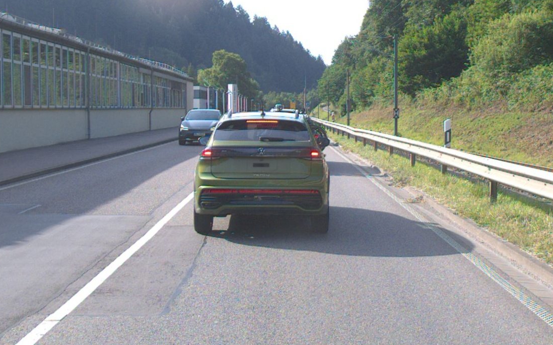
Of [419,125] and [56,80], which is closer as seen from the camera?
[56,80]

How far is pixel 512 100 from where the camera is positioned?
5040cm

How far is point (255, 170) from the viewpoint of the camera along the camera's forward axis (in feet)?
31.4

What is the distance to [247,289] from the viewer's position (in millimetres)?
7032

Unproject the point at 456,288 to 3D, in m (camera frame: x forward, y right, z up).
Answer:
(7.17, 1.58, -0.97)

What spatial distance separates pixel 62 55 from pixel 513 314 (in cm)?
2897

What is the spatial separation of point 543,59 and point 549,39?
4.30 ft

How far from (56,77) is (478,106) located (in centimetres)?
3620

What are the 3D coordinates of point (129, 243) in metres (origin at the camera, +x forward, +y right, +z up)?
(9.54, -1.70, -0.77)

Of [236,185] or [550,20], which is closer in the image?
[236,185]

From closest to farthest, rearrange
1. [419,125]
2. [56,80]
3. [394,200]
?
[394,200]
[56,80]
[419,125]

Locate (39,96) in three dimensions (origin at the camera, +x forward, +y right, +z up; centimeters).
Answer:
(2984, -864, 264)

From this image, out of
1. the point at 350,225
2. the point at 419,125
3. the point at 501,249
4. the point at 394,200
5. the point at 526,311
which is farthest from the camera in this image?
the point at 419,125

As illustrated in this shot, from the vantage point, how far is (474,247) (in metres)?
9.41

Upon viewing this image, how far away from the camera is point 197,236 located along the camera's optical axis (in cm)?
1003

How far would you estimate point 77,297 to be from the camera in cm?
672

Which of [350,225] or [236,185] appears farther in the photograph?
[350,225]

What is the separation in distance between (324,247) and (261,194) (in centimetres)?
93

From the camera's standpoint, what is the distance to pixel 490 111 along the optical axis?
54133 millimetres

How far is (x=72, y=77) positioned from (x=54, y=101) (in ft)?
10.2

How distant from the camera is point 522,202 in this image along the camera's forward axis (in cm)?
1165

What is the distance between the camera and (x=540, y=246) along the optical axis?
28.4 ft

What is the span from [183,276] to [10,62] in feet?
69.0
